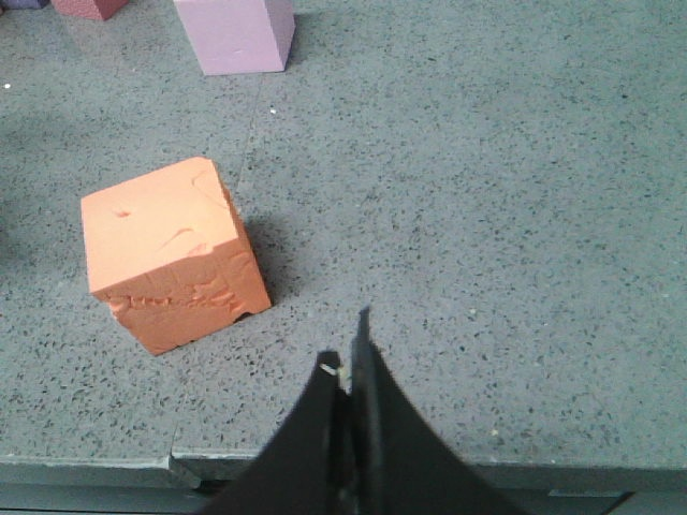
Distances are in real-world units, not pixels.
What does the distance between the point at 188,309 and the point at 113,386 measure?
2.18 inches

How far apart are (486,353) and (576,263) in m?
0.068

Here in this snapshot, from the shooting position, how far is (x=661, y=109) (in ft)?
1.040

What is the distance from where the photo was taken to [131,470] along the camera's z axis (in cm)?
23.4

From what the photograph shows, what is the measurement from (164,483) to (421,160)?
0.219 meters

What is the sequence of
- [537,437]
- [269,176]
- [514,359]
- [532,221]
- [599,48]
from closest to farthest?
[537,437] → [514,359] → [532,221] → [269,176] → [599,48]

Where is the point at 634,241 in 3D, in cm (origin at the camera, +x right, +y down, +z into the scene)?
(14.6, -0.2, 26.4)

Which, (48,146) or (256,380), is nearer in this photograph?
(256,380)

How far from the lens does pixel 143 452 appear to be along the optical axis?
9.22 inches

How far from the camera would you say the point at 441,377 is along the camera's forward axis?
9.28 inches

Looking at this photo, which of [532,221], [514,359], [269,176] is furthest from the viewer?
[269,176]

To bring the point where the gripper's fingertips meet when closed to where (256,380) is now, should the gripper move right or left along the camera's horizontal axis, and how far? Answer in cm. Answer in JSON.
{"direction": "left", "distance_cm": 4.2}

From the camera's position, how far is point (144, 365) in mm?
260

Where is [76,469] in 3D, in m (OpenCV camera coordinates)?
(-0.117, 0.100, 0.237)

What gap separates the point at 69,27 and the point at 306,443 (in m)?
0.519

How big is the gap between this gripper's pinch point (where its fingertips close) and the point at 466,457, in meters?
0.122

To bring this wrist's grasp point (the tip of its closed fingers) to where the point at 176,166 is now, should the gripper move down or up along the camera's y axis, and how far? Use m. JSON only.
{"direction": "up", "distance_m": 0.070}

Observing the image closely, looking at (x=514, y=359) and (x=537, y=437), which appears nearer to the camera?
(x=537, y=437)

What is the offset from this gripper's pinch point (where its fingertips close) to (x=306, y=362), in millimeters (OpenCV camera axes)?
(-19, 23, 132)

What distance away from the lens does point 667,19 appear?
14.54 inches

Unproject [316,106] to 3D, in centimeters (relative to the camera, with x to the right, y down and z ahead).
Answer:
(-1.6, -9.5, 36.4)

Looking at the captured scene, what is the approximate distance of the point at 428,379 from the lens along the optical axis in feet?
0.774

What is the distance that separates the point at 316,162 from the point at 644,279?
0.623 ft

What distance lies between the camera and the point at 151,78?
1.351ft

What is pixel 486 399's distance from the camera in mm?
227

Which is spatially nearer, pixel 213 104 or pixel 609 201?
pixel 609 201

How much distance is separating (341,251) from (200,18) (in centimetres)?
20.2
